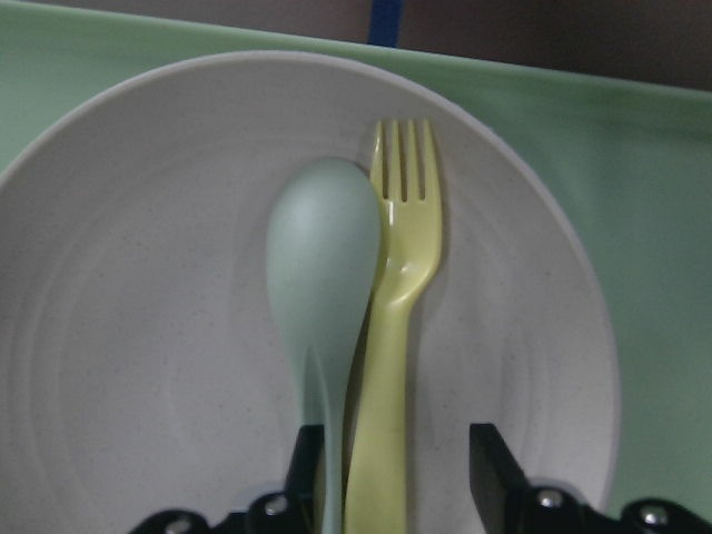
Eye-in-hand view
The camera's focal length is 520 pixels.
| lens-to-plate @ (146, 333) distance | 17.5 cm |
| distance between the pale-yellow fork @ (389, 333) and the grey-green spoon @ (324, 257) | 3.3 cm |
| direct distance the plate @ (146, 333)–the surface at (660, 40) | 20.4 cm |
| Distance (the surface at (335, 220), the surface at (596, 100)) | 10.0 cm |
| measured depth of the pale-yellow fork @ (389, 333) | 16.8 cm |
